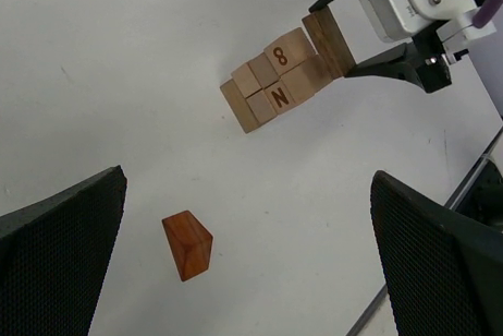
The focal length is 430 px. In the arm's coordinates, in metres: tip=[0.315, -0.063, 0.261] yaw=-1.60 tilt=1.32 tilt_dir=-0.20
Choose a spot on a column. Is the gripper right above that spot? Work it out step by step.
Column: at (329, 43)
Spot straight below the gripper: (82, 244)
Offset right in the picture ≈ 0.145 m
Offset up in the picture ≈ 0.166 m
Picture right, in the arm's axes = (cos(yaw), sin(yaw)) = (cos(-1.60), sin(-1.60)) = (-0.029, -1.000)
Picture up, in the arm's axes = (-sin(yaw), cos(yaw)) = (1.000, -0.029)
Move = offset right × picture right + offset up × picture up = 0.145 × (-0.029, -1.000) + 0.166 × (1.000, -0.029) = (0.162, -0.150) m
New position = tip + move = (0.315, -0.063) + (0.162, -0.150) = (0.477, -0.213) m
Distance to move = √(0.162² + (-0.150)²) = 0.221 m
Lined up (within 0.02 m)? 0.221 ≥ 0.02, so no
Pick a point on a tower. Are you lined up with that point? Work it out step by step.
Tower: at (291, 71)
Spot straight below the gripper: (82, 244)
Offset right in the picture ≈ 0.136 m
Offset up in the picture ≈ 0.155 m
Picture right, in the arm's axes = (cos(yaw), sin(yaw)) = (cos(-1.60), sin(-1.60)) = (-0.029, -1.000)
Picture up, in the arm's axes = (-sin(yaw), cos(yaw)) = (1.000, -0.029)
Move = offset right × picture right + offset up × picture up = 0.136 × (-0.029, -1.000) + 0.155 × (1.000, -0.029) = (0.151, -0.140) m
New position = tip + move = (0.315, -0.063) + (0.151, -0.140) = (0.466, -0.203) m
Distance to move = √(0.151² + (-0.140)²) = 0.206 m
Lined up (within 0.02 m)? 0.206 ≥ 0.02, so no
